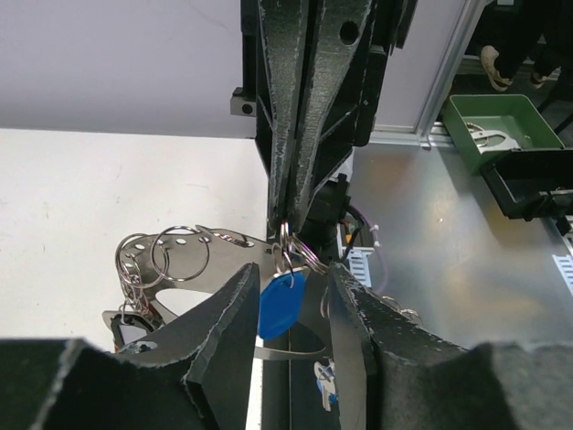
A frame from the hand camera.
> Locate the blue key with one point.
(281,306)
